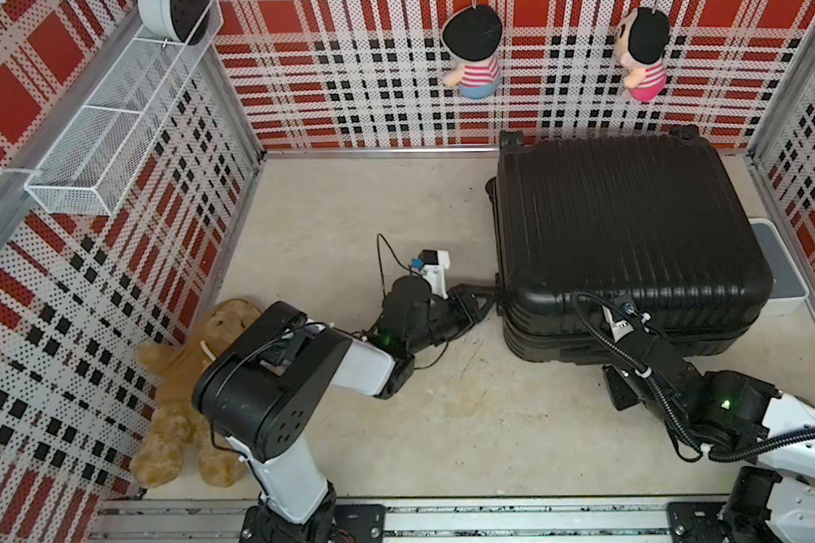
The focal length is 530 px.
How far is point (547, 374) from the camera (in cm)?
90.4
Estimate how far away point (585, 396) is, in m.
0.874
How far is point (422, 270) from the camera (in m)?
0.867
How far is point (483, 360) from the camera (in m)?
0.916
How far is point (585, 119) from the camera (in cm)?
125.0
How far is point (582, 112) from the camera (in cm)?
123.1
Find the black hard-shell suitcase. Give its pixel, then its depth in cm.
(621, 217), 86.3 cm
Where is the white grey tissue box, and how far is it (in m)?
(789, 290), 0.949 m
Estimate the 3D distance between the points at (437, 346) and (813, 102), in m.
0.900
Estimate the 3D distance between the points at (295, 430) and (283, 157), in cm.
90.4
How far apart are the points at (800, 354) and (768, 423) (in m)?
0.490
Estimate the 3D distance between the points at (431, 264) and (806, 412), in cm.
54.3
